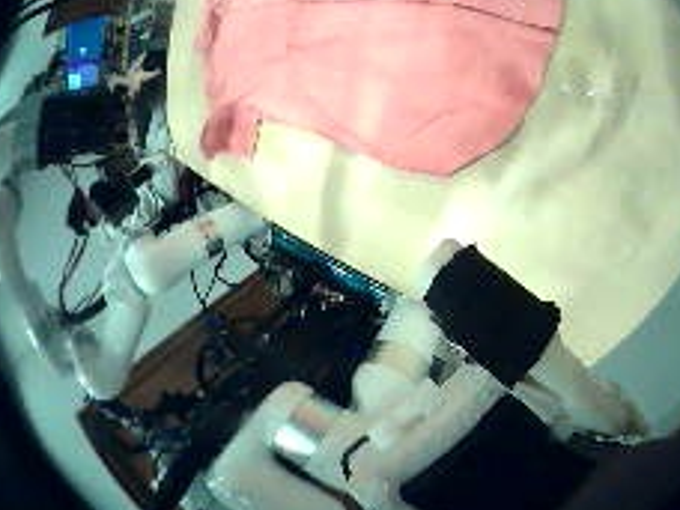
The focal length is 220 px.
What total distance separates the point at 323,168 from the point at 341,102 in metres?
0.101

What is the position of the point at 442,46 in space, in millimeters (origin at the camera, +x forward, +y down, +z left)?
(147, -209, -99)

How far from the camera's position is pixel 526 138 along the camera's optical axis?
6.09 inches

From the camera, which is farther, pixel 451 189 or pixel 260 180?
pixel 260 180

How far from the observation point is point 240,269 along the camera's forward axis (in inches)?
76.50

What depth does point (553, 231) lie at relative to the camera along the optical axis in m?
0.184

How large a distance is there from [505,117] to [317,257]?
0.440m

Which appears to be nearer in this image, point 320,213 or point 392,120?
point 392,120

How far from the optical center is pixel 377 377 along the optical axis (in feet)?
0.919

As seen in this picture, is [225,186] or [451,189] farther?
[225,186]

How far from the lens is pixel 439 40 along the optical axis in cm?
14.5

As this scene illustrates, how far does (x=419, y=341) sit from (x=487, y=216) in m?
0.202

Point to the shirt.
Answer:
[383, 22]

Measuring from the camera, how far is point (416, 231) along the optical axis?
289 mm

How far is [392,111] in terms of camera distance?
0.219m

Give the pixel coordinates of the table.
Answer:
(636, 156)

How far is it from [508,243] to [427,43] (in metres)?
0.250

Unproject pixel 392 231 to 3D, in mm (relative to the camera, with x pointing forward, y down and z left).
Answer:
(311, -33, -73)

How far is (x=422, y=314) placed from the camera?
34.5 cm
